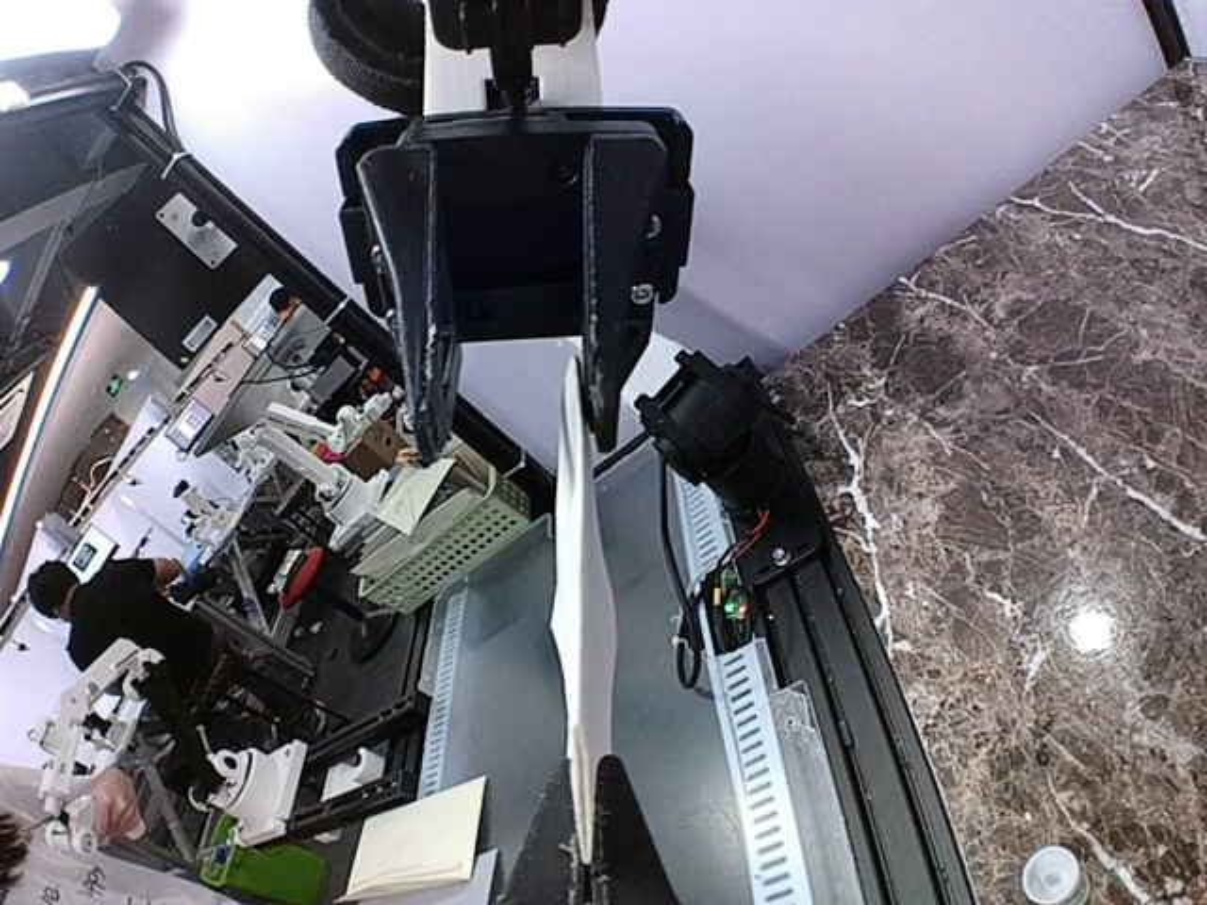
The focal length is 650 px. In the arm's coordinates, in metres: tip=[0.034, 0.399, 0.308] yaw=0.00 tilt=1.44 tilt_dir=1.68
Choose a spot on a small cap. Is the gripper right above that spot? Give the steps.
Small cap: at (1053, 872)
Spot straight below the gripper: below the image
Error right in the image: about 0.053 m
Error up in the image: about -0.004 m
Image right, in the arm's axes = (cos(yaw), sin(yaw)) = (cos(0.00), sin(0.00)) = (1.000, 0.000)
Image up, in the arm's axes = (-sin(yaw), cos(yaw)) = (0.000, 1.000)
Move = error right * image right + error up * image up = 0.053 * (1.000, 0.000) + (-0.004) * (0.000, 1.000) = (0.053, -0.004) m
Goal = tip + move = (0.034, 0.399) + (0.053, -0.004) = (0.087, 0.395) m
Length of the move = sqrt(0.053^2 + (-0.004)^2) = 0.053 m
Lined up (within 0.02 m)? 0.053 >= 0.02, so no
